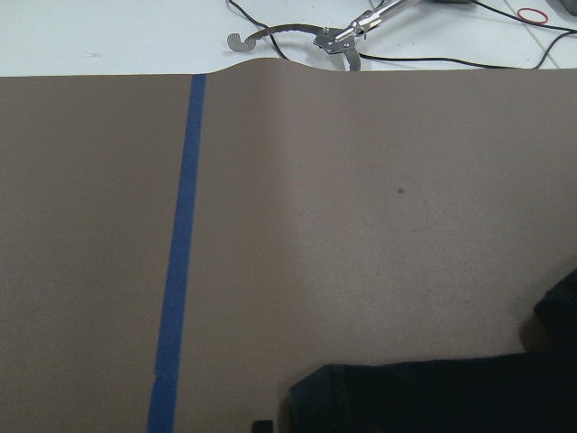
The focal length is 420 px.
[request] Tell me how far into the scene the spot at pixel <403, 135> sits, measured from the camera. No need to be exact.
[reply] Approx. 27 centimetres
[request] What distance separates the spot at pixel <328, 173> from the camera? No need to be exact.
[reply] Approx. 25 centimetres
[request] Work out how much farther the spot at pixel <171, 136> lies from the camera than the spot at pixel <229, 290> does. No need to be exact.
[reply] Approx. 6 centimetres
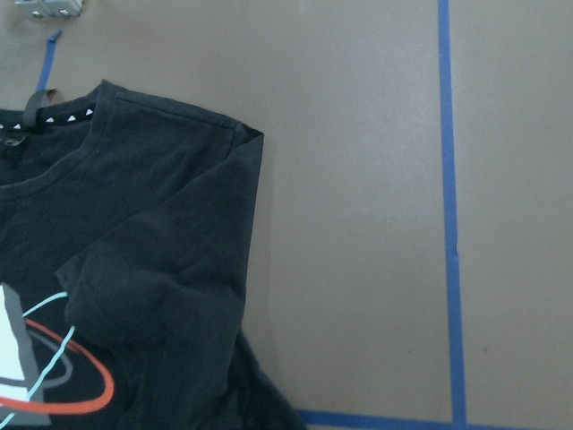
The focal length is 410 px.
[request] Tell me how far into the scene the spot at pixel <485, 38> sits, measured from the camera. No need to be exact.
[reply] Approx. 38 centimetres
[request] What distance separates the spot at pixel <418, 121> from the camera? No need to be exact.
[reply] Approx. 37 centimetres
